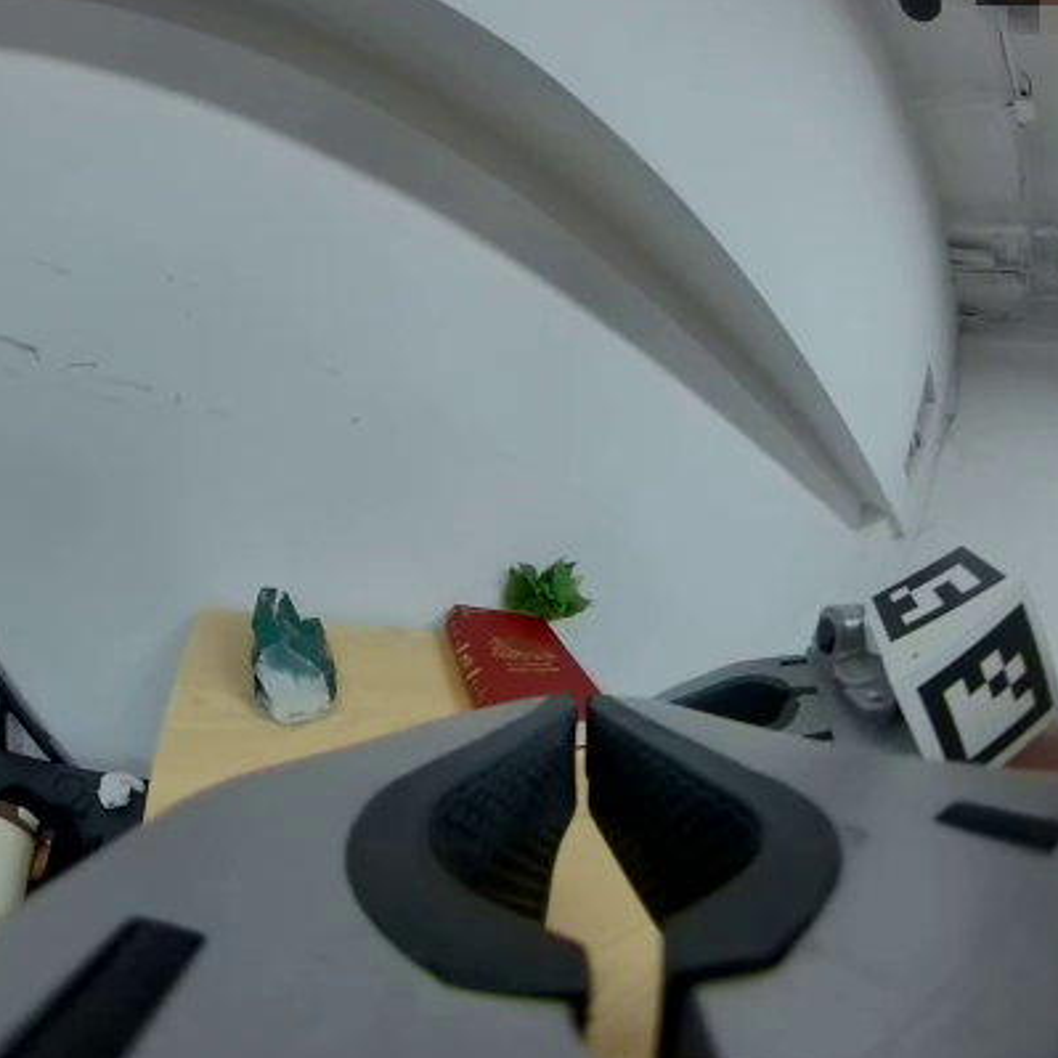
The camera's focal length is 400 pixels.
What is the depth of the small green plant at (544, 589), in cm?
77.3
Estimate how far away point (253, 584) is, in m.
0.45
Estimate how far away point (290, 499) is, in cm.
46.2
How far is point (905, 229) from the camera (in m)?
1.10
